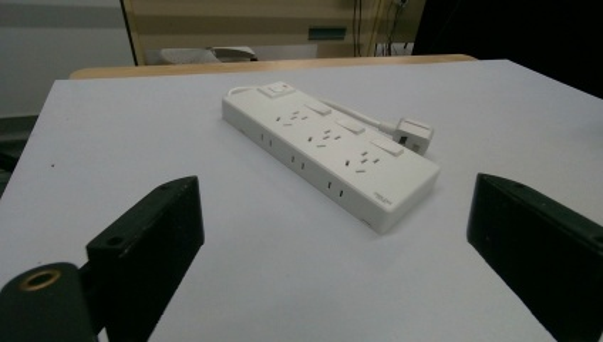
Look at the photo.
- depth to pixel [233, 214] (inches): 9
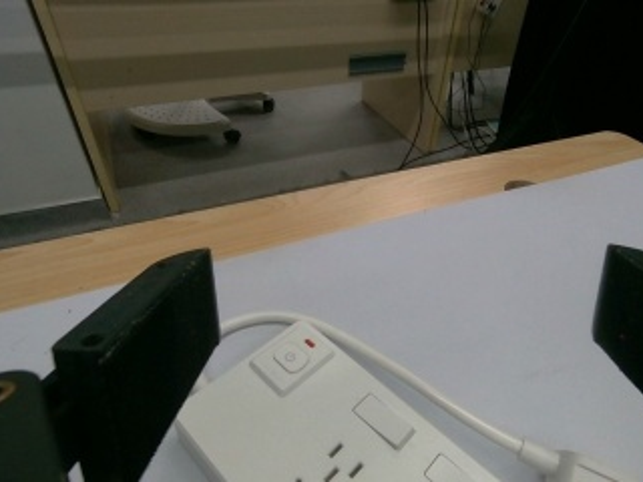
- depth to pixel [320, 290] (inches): 12
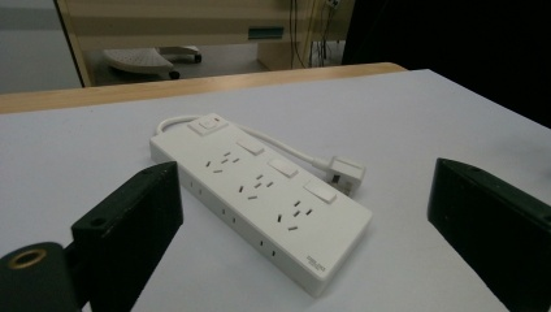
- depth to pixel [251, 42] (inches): 60
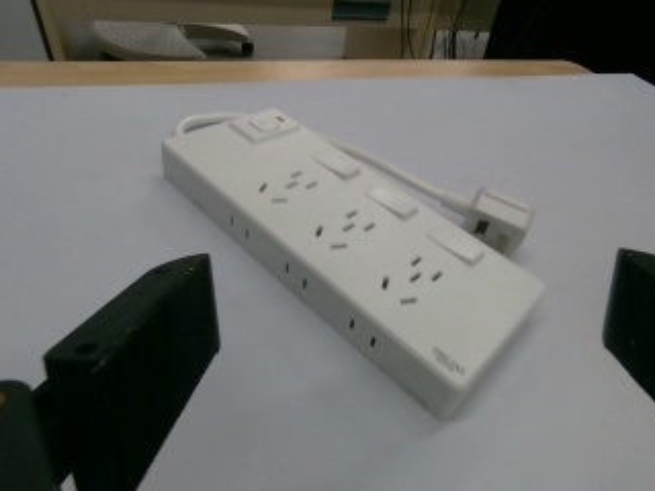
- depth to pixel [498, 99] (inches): 18
